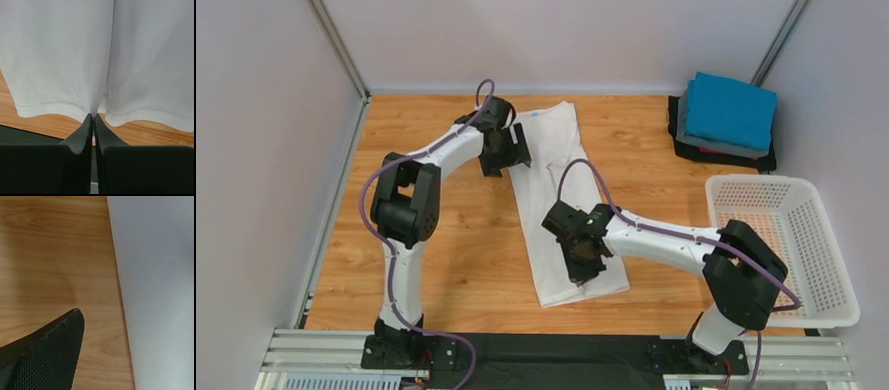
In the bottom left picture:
**How far is the point at [72, 343] from where the picture was taken, in centimetres? Answer in a sentence.**
The point at [72, 343] sits 13.8 cm from the camera.

**Find the distance between the point at [177, 237] and the camera. Measure in centimetres. Answer in a sentence.**
The z-distance from the camera to the point at [177, 237] is 15.2 cm.

**Report the point-to-point distance between the point at [87, 320] and the point at [54, 202]. Measure in centimetres. Answer in a sentence.**
The point at [87, 320] and the point at [54, 202] are 6.3 cm apart.

**What's the depth to the point at [9, 370], in centimetres? Answer in a sentence.**
From the viewpoint of this photo, the point at [9, 370] is 8.8 cm away.

**What's the depth of the point at [176, 238] in this frame, in centimetres? Answer in a sentence.**
By my estimate, the point at [176, 238] is 15.2 cm from the camera.

**Is the separation between the point at [54, 202] and the camera under 30 cm?**
yes

